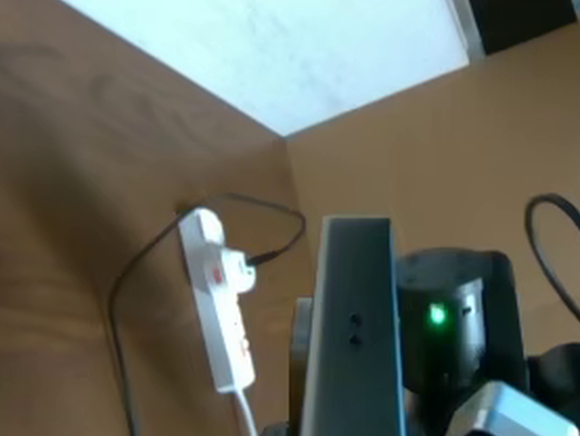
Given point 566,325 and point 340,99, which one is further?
point 340,99

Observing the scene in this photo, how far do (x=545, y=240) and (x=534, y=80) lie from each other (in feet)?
0.821

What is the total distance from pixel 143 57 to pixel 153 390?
404 millimetres

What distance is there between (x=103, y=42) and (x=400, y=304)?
0.544 m

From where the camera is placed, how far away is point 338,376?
0.280ft

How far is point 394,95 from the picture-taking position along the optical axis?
113.0cm

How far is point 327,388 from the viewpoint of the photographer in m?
0.084

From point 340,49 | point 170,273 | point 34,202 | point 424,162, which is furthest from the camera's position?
point 424,162

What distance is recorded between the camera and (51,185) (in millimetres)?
604

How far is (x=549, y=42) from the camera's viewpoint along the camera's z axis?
1.027m

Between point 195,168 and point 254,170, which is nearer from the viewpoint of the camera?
point 195,168

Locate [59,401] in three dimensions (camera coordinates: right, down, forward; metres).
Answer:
(-0.172, 0.139, 0.535)

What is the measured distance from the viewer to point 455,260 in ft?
1.190

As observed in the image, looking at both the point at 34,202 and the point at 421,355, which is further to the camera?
the point at 34,202

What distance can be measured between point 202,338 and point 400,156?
0.509 meters

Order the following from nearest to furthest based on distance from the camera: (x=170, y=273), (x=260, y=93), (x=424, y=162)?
(x=170, y=273) → (x=260, y=93) → (x=424, y=162)

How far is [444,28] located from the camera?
0.949 meters

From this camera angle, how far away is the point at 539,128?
1.020 metres

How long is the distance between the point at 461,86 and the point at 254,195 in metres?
0.379

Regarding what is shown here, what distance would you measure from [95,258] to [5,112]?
145 millimetres

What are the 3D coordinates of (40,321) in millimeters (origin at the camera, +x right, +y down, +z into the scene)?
(-189, 80, 543)

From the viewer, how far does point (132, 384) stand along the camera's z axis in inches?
24.45

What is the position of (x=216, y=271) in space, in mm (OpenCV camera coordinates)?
(-77, 58, 748)
